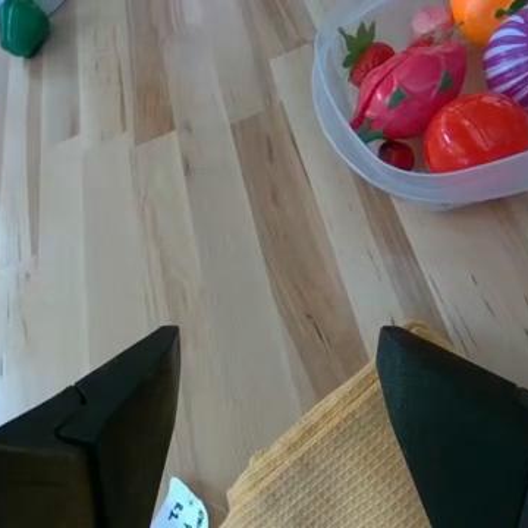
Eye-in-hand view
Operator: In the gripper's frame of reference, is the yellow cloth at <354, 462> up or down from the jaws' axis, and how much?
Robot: Down: 9.7 centimeters.
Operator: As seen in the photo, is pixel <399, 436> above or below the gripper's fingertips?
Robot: Below.
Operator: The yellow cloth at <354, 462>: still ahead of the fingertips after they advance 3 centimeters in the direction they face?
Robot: Yes.
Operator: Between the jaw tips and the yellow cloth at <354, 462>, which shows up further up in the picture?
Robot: The jaw tips.
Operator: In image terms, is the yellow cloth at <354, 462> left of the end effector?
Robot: No.
